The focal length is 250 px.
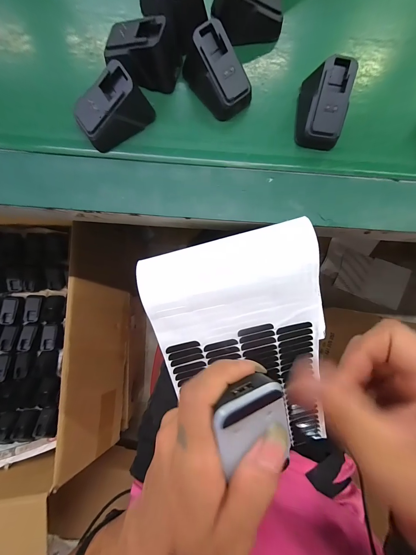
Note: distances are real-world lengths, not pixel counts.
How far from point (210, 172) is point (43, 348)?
0.60 metres

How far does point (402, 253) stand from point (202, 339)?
1054mm

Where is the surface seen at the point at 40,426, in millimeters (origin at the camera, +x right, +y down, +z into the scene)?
(-397, 354, 586)

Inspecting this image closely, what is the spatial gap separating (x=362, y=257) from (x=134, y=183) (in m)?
1.00

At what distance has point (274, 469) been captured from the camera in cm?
13.1

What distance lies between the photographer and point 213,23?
0.21m

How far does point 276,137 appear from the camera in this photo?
25.6 cm

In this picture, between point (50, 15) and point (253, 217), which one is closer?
point (253, 217)

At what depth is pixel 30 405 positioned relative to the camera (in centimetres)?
59.5

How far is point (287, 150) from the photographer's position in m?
0.26

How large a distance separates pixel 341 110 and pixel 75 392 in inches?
25.62

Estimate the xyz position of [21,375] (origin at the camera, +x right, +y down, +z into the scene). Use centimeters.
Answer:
(-44.1, 23.3, 58.5)

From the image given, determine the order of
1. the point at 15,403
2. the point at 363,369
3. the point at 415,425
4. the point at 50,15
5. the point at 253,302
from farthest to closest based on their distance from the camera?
1. the point at 50,15
2. the point at 15,403
3. the point at 253,302
4. the point at 363,369
5. the point at 415,425

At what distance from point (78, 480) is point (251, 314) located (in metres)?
0.57

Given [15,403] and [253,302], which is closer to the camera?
[253,302]

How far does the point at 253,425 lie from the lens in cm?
13.5

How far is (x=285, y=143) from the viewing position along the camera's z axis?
0.841 ft

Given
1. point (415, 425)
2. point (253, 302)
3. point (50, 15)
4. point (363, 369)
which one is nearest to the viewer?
point (415, 425)

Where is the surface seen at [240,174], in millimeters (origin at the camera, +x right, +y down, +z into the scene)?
(32, -102, 245)

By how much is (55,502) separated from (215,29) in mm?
781

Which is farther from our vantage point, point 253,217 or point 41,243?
point 41,243

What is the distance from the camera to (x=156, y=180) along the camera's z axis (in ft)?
0.79

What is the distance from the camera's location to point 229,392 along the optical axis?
0.446 feet
